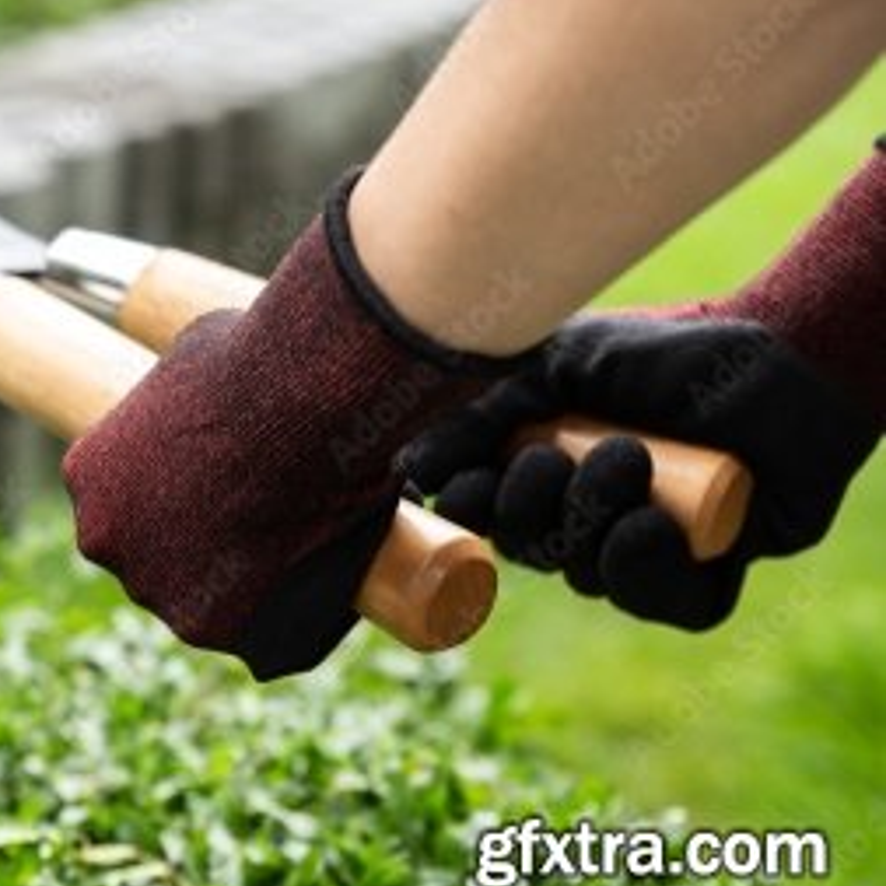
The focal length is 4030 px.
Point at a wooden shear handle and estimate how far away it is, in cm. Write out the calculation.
Position in the image: (681, 467)
Edge pixels: (134, 285), (744, 509)
Span in the image = √((744 − 134)² + (509 − 285)²) = 650 px
Physical span ≈ 21.2 cm
Depth = focal length × physical span ÷ span in the image = 4030 × 21.2 ÷ 650 = 131.4 cm
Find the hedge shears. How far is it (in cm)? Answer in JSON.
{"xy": [50, 285], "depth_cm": 140.7}
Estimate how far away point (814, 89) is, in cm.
110.6
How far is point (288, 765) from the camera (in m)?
1.612
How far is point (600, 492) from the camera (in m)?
1.266
